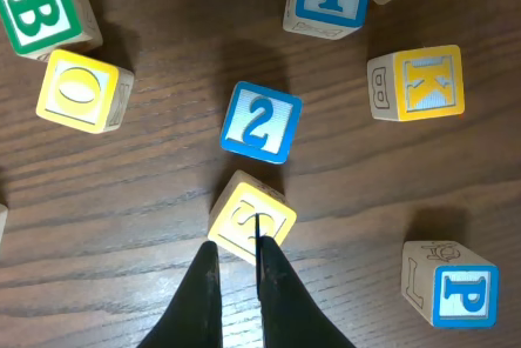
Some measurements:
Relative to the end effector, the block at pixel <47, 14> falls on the left.
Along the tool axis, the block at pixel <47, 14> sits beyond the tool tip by 9.1 cm.
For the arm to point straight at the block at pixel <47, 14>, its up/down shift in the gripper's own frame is 5.1 cm up.
